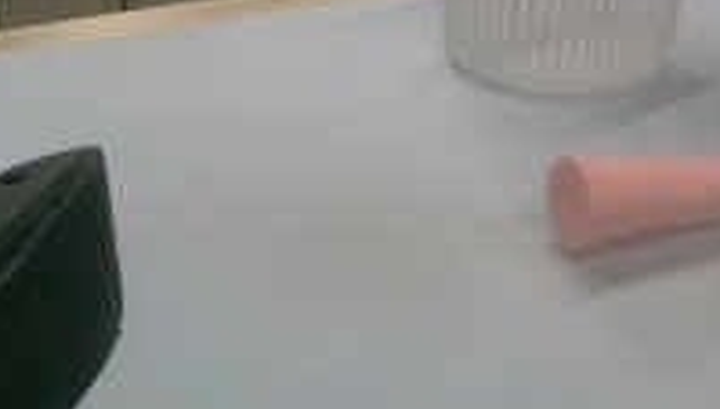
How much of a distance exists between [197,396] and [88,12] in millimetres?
1405

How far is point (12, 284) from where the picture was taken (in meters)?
0.070

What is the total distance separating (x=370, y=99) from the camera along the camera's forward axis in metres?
0.375

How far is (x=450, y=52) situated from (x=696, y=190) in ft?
0.566

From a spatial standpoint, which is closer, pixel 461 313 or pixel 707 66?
pixel 461 313

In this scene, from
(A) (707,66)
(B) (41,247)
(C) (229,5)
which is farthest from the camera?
(C) (229,5)

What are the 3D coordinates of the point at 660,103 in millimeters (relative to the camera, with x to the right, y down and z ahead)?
(147, -50, 375)

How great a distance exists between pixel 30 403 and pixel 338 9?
42.0cm

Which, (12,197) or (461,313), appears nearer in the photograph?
(12,197)

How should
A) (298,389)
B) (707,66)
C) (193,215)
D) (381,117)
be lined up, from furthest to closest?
(707,66) > (381,117) > (193,215) > (298,389)

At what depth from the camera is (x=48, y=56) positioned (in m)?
0.409

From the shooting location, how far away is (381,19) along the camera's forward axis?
45.8 cm

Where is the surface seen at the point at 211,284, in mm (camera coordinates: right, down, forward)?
(-48, 25, 261)

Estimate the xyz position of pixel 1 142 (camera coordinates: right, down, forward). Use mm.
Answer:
(-150, -27, 338)

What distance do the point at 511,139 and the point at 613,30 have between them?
0.076 metres

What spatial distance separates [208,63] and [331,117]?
88 millimetres

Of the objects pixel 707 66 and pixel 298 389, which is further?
pixel 707 66

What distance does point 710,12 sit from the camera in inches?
18.97

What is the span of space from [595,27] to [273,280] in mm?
195

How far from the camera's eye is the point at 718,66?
1.349 feet

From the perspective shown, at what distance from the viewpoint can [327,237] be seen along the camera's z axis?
0.931 feet

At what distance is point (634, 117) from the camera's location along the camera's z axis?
1.187ft

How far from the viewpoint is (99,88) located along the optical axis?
0.382m
